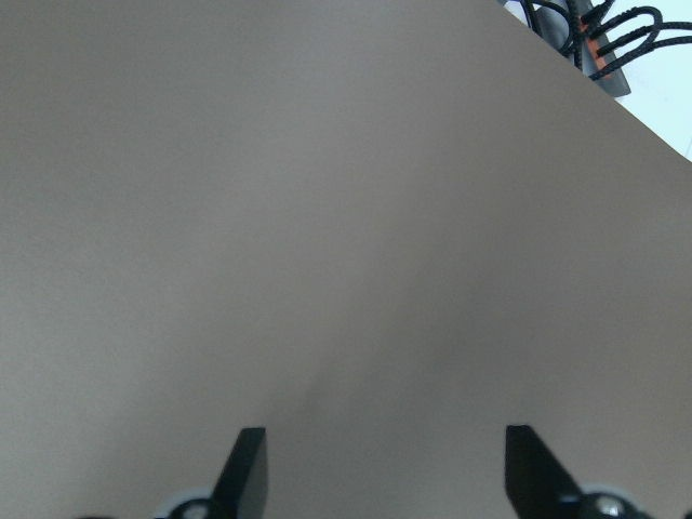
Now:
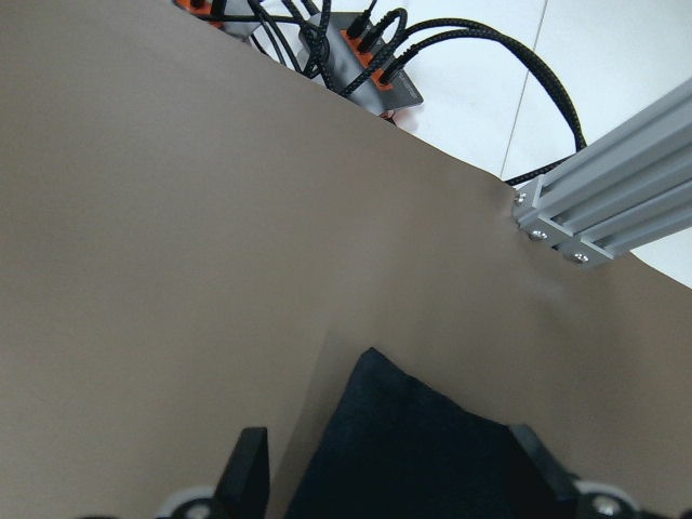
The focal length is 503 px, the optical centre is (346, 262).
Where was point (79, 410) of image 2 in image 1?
[409, 332]
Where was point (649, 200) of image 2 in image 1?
out of view
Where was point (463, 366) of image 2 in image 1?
[674, 341]
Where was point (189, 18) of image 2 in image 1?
out of view
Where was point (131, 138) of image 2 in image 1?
[440, 107]
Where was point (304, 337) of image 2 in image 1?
[560, 299]
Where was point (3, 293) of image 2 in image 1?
[354, 229]
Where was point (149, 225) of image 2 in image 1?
[452, 186]
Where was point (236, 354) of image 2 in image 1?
[512, 304]
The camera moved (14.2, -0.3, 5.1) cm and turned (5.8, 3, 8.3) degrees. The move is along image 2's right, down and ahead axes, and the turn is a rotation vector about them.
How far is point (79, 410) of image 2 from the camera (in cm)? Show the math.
Match in image 1: (409, 332)
Lens distortion: small
With the camera's turn undone = (409, 332) rotated by (-5.8, -3, -8.3) degrees = (397, 376)
Shift in x = 397 - 79 = 318 px
Pixels from centre = 397 - 346 = 51 px
Depth = (focal length * move right - pixels from centre * move ahead) / shift = (503 * 14.2 - 51 * 5.1) / 318 = (7142.6 - 260.1) / 318 = 6882.5 / 318 = 21.6 cm
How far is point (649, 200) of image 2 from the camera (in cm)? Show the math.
Match in image 1: out of view, so can't triangulate
Estimated depth: about 27.3 cm
